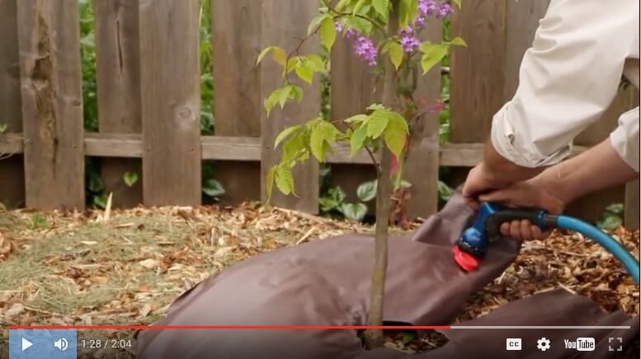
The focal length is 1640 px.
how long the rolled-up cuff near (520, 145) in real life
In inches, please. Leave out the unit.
5.1
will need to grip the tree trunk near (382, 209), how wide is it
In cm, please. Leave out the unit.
2.4
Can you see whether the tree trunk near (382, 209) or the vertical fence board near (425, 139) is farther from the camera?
vertical fence board
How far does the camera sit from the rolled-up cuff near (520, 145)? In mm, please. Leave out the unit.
2871
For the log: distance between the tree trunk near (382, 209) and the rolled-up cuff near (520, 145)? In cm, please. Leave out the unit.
44.5
